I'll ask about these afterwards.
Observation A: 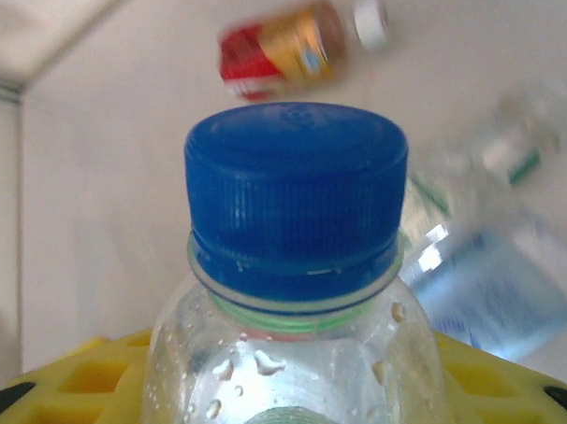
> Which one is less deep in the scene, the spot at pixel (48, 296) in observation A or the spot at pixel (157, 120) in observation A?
the spot at pixel (157, 120) in observation A
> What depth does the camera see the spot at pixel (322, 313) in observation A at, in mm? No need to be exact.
around 71 mm
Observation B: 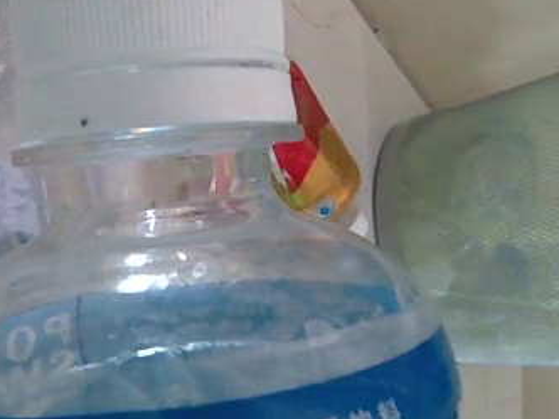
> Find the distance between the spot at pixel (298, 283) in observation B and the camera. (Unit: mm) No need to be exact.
around 67 mm
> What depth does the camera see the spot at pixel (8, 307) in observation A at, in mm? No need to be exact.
around 631 mm
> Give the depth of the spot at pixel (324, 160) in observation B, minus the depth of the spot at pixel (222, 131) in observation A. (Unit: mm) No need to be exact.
277 mm
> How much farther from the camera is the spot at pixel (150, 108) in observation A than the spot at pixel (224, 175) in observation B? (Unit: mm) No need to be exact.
364 mm
